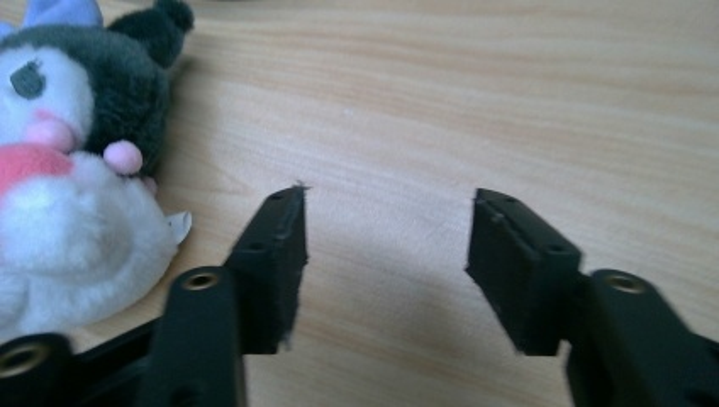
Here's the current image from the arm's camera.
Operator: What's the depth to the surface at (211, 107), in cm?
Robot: 15.6 cm.
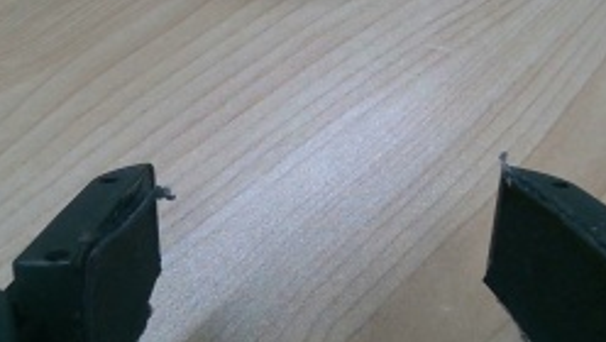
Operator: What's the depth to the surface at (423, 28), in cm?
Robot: 17.4 cm.
